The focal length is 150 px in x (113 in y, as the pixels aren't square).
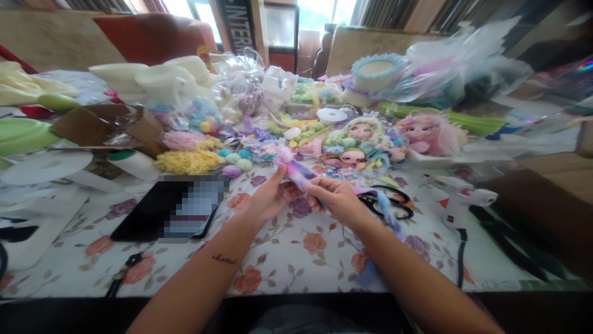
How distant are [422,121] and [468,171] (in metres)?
0.209

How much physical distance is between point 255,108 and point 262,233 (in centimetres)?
48.5

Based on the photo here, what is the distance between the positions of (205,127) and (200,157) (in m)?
0.114

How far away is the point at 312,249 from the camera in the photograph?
9.64 inches

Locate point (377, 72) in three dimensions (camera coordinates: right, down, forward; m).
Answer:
(0.223, -0.357, 0.410)

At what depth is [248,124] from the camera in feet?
1.396

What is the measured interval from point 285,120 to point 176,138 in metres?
0.267

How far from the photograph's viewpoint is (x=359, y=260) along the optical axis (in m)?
0.237

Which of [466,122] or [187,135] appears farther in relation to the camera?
[466,122]

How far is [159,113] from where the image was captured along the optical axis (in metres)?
0.339

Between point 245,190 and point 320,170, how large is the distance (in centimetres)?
19.2

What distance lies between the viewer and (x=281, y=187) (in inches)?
11.56

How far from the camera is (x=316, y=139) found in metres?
0.387

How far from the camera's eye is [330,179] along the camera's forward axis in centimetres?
24.3

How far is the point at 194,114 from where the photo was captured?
34.7cm

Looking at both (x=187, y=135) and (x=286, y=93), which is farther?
(x=286, y=93)

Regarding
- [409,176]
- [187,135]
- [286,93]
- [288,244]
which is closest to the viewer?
[288,244]

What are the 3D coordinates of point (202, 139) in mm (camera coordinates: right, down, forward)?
(-234, -94, 352)

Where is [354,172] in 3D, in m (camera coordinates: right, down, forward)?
(0.139, 0.013, 0.362)

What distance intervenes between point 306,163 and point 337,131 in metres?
0.137

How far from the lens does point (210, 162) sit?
32.3cm

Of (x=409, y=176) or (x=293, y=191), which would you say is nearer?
(x=293, y=191)

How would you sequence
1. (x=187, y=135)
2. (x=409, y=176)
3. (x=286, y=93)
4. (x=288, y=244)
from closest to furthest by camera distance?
1. (x=288, y=244)
2. (x=187, y=135)
3. (x=409, y=176)
4. (x=286, y=93)
